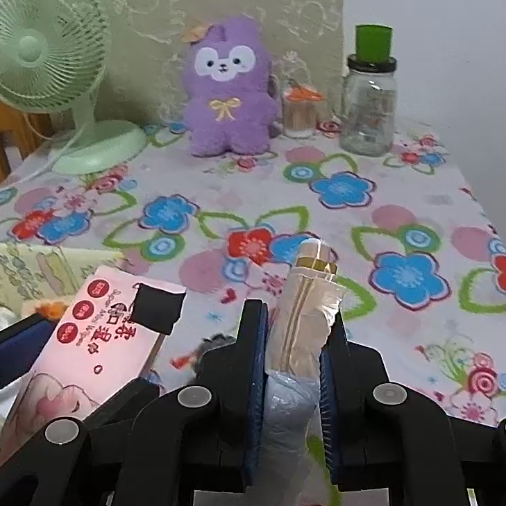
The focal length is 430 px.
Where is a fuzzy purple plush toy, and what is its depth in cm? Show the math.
Pixel: (228, 86)
Edges: (184, 89), (268, 83)
Size in the image = √((268 - 184)² + (89 - 83)²) = 84 px
Real size ≈ 13.0 cm
Distance = focal length × real size / size in the image = 430 × 13.0 / 84 = 66.5 cm
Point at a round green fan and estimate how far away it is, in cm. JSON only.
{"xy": [42, 51], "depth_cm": 46.0}
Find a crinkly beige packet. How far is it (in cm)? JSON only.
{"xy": [302, 320], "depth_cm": 10.4}
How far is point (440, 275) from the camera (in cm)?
41.2
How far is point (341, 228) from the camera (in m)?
0.48
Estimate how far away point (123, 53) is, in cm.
69.3
